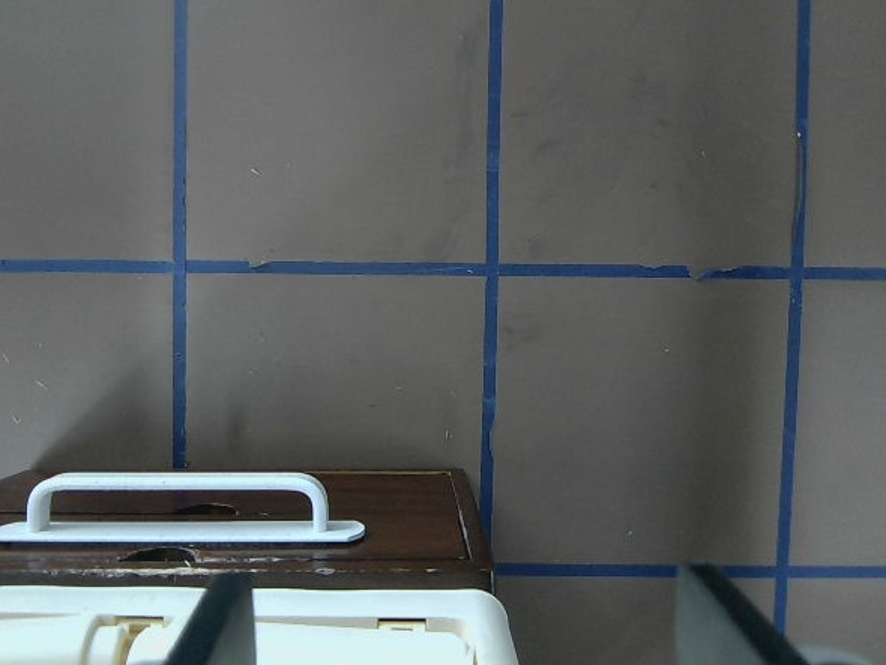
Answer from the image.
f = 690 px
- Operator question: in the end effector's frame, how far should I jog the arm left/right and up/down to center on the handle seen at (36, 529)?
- left by 8.6 inches, down by 2.9 inches
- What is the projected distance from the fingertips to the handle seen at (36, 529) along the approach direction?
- 8.6 inches
